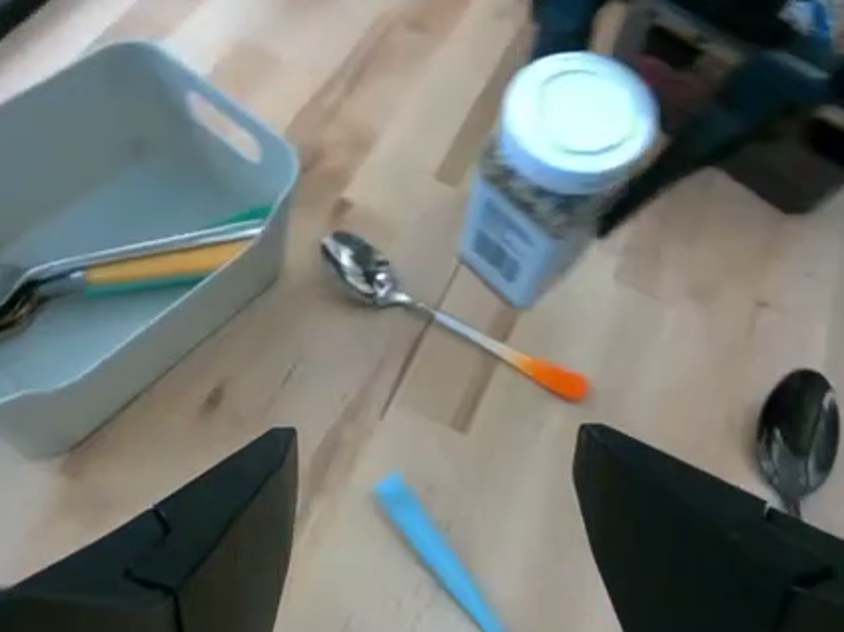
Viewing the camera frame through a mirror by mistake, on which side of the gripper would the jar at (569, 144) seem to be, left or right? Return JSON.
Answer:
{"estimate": "left"}
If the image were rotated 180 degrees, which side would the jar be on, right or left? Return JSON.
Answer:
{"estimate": "left"}
